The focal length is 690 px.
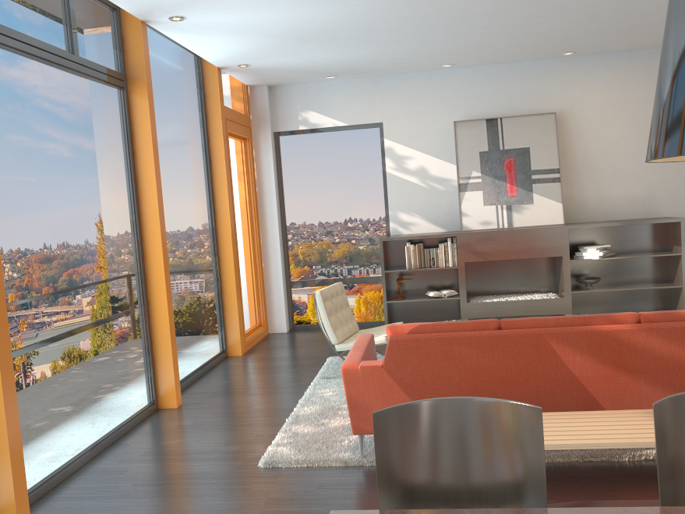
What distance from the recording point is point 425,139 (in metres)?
8.61

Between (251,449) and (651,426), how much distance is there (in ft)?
8.10

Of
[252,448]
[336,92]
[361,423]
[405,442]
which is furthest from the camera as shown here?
[336,92]

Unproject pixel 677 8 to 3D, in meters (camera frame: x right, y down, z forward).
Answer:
(0.56, -0.42, 1.17)

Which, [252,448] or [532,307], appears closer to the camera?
[252,448]

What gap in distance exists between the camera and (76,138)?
4760mm

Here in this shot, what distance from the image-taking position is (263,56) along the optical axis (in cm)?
709

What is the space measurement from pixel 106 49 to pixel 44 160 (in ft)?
4.48

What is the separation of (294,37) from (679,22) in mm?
5599

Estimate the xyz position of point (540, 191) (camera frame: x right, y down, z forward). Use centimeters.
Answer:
(234, -77, 820)

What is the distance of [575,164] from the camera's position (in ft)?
27.6

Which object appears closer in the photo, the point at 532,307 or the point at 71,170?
the point at 71,170

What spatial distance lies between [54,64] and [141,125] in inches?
43.6

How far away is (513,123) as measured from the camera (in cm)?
832

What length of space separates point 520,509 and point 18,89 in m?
3.70

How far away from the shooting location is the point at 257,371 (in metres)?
6.83

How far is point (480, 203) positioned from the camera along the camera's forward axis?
8.28 metres

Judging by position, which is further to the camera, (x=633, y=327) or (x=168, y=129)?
(x=168, y=129)

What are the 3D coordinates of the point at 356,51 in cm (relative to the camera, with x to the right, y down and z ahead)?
(14, -212, 716)

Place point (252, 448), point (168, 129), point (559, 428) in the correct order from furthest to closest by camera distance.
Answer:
point (168, 129)
point (252, 448)
point (559, 428)

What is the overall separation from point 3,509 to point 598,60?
766cm

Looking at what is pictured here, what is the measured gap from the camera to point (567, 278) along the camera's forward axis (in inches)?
310

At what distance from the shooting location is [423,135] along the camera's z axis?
8.62 meters
